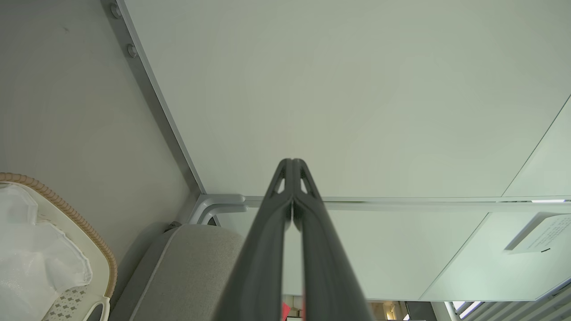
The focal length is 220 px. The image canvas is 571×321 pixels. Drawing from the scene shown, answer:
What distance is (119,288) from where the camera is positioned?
54.5cm

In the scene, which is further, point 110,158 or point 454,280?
point 454,280

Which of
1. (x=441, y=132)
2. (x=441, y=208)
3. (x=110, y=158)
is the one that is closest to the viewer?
(x=110, y=158)

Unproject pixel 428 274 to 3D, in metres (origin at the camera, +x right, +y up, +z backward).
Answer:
(0.737, -0.626, -1.088)

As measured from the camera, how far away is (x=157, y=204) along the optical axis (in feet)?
2.330

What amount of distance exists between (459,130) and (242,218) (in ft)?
2.742

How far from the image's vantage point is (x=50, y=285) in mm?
349

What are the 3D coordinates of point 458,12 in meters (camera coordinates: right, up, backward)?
(0.366, 0.298, -0.439)

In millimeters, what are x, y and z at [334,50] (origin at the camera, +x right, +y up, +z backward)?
(117, 245, -516)

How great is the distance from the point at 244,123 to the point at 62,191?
1.454 ft

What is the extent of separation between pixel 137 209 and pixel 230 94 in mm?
431

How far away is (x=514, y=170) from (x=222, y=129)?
94.3 centimetres

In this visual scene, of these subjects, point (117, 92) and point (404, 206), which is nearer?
point (117, 92)

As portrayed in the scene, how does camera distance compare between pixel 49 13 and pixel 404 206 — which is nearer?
pixel 49 13

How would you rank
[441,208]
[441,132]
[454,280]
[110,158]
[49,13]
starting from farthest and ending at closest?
1. [454,280]
2. [441,208]
3. [441,132]
4. [110,158]
5. [49,13]

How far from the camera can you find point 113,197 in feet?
1.798

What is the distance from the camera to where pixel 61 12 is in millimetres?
415

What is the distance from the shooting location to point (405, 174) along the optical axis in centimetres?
72.0

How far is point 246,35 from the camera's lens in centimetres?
51.4

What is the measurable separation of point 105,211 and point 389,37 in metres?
0.795

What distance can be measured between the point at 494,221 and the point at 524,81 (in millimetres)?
578

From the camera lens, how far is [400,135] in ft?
2.084

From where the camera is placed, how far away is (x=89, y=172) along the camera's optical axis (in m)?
0.485
